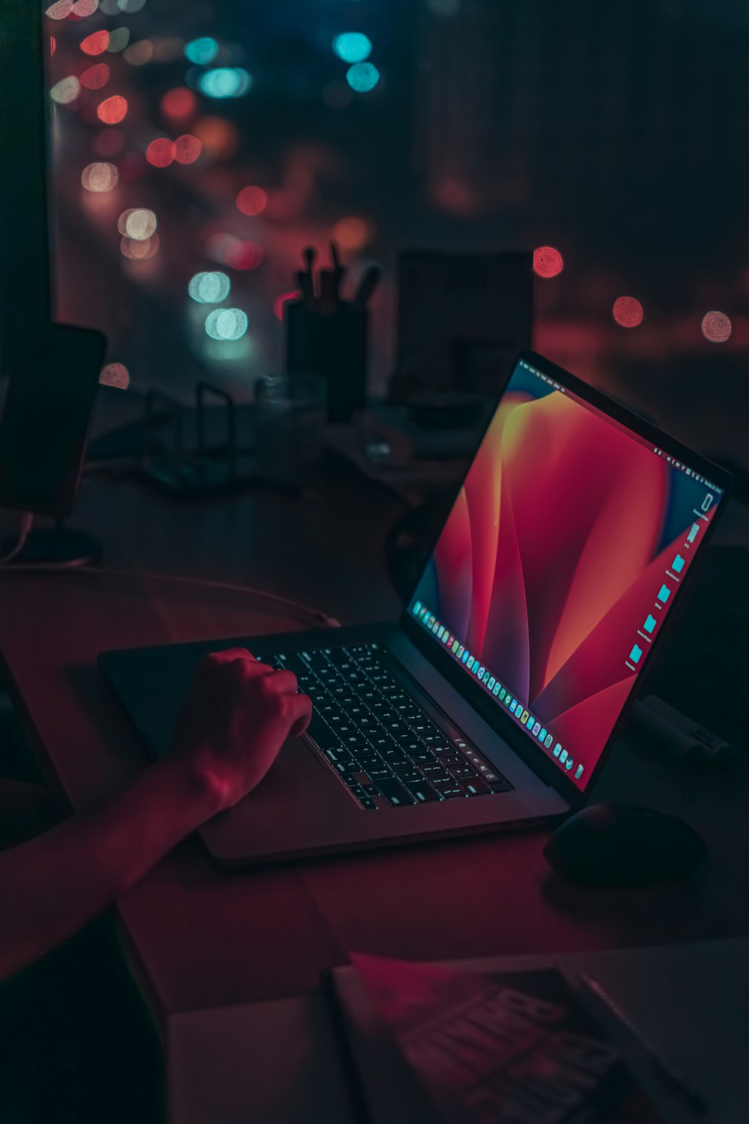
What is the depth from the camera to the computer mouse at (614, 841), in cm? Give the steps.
Opposite edges: (544, 847), (705, 846)
True size across the view: about 10.8 cm
Apparent size = sqrt((705 - 544)^2 + (847 - 846)^2) = 161 px
Focal length: about 1080 px
Depth = focal length * true size / apparent size = 1080 * 10.8 / 161 = 72.4 cm
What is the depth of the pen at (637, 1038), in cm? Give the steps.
Opposite edges: (580, 977), (704, 1115)
True size across the view: about 9.6 cm
Apparent size = sqrt((704 - 580)^2 + (1115 - 977)^2) = 186 px
Depth = focal length * true size / apparent size = 1080 * 9.6 / 186 = 55.7 cm
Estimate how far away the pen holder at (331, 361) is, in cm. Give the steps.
Opposite edges: (340, 301), (339, 423)
True size across the view: about 20.1 cm
Apparent size = sqrt((340 - 339)^2 + (423 - 301)^2) = 122 px
Depth = focal length * true size / apparent size = 1080 * 20.1 / 122 = 177.9 cm
